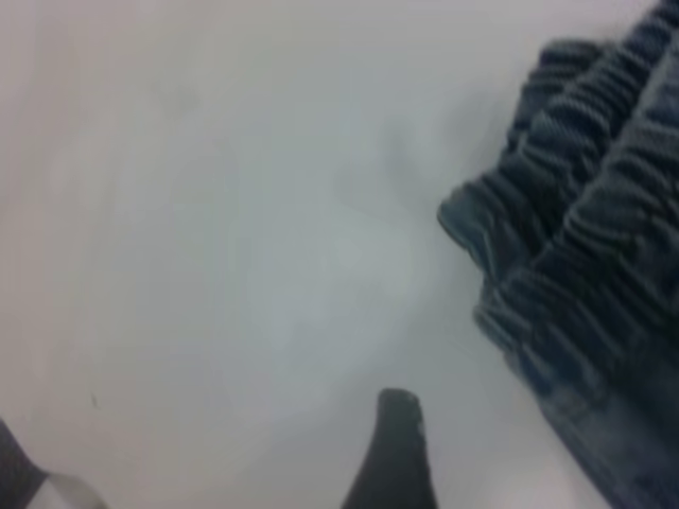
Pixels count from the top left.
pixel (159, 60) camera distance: 0.402 m.
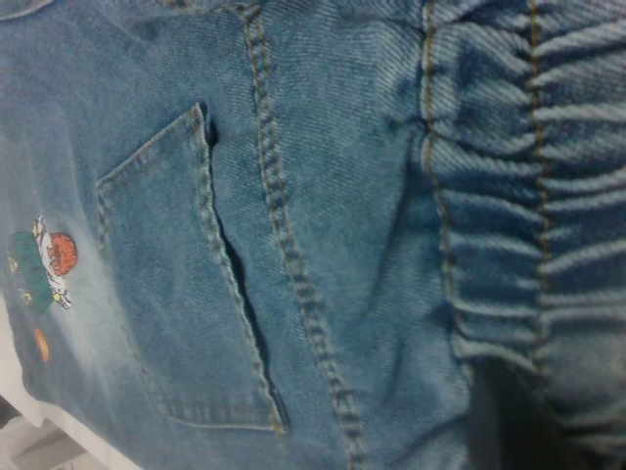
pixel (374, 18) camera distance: 0.137 m.
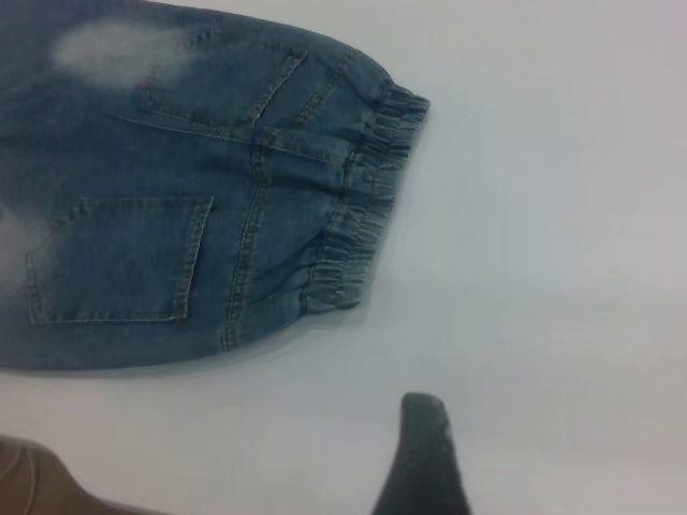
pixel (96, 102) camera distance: 0.591 m.
